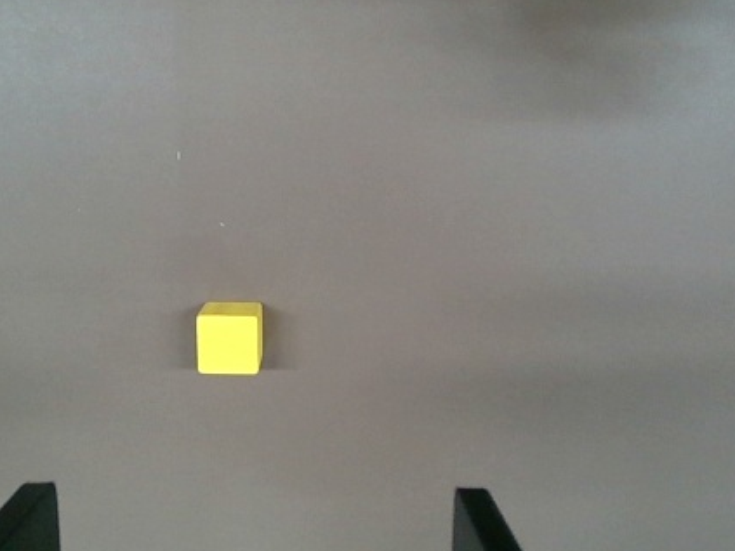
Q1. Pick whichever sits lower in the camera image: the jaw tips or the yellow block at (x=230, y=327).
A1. the jaw tips

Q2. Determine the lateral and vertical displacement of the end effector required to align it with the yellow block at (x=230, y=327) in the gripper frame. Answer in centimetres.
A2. left 4.7, down 3.8

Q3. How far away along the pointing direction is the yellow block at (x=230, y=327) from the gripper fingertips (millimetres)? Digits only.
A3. 376

